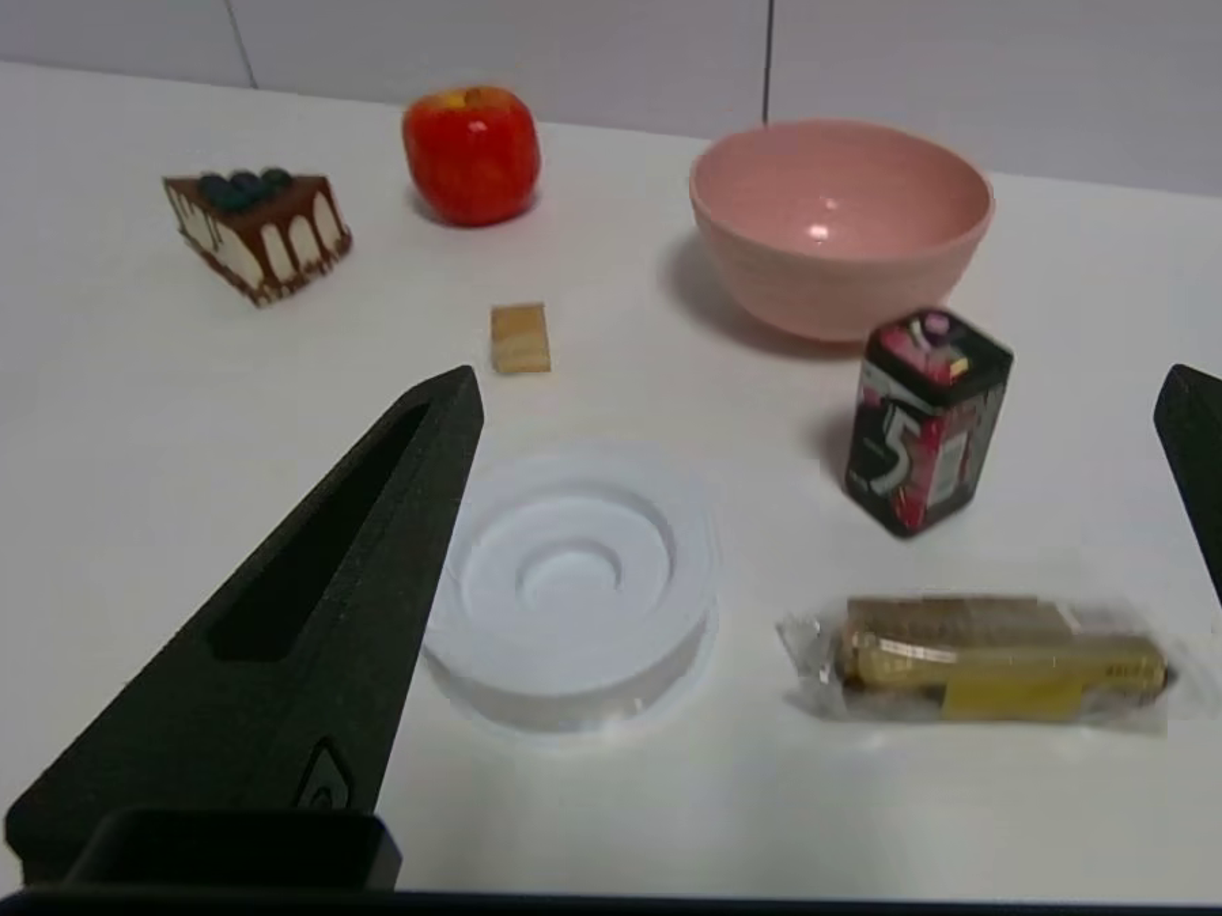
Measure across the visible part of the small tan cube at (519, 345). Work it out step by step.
True span ≈ 3.3 cm
Edge pixels: (518, 305), (521, 373)
Span in pixels = √((521 - 518)² + (373 - 305)²) = 68 px
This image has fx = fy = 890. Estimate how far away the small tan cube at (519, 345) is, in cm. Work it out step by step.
Distance = focal length · true span / span in pixels = 890 · 3.3 / 68 = 43.2 cm
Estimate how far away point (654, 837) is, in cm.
26.5
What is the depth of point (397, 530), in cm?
9.0
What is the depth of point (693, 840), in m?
0.27
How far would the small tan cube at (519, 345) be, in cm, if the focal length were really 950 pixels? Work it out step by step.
Distance = focal length · true span / span in pixels = 950 · 3.3 / 68 = 46.1 cm
